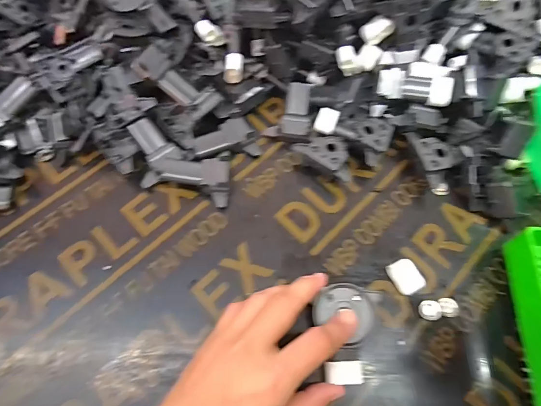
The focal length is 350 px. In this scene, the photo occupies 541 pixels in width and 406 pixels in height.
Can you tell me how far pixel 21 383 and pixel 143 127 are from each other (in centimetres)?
22.1

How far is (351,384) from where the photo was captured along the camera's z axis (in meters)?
0.247

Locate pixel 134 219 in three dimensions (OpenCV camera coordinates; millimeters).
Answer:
(-120, 15, 306)

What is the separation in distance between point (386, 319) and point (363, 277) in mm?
36

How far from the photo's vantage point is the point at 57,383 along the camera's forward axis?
0.253m

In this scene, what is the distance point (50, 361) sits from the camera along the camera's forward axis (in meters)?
0.259

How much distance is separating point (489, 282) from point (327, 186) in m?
0.156

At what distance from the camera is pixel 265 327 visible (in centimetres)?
22.4

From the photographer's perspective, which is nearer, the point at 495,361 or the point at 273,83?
the point at 495,361

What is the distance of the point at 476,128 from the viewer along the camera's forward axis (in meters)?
0.312

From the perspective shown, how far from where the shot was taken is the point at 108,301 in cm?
27.6

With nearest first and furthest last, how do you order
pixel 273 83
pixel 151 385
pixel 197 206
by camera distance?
pixel 151 385 < pixel 197 206 < pixel 273 83

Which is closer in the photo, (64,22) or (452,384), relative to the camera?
(452,384)

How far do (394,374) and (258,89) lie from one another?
0.271 metres

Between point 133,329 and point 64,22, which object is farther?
point 64,22

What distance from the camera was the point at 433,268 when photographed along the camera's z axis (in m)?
0.292

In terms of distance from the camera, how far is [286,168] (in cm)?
33.2

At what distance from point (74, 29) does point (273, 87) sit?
20.1 cm

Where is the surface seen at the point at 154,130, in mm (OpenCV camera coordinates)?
(-107, -66, 322)

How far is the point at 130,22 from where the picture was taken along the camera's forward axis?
34.2 centimetres

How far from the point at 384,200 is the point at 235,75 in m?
0.185

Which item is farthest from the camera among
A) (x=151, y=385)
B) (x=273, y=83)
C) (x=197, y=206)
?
(x=273, y=83)

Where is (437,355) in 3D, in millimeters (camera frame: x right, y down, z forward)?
(127, 116, 269)
